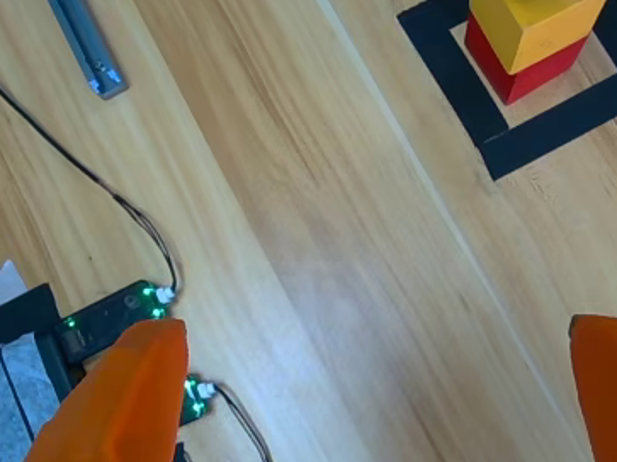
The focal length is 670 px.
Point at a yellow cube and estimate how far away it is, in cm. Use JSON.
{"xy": [529, 24], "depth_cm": 26.0}
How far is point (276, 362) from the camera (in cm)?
33.5
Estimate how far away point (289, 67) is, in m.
0.349
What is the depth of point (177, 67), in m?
0.353
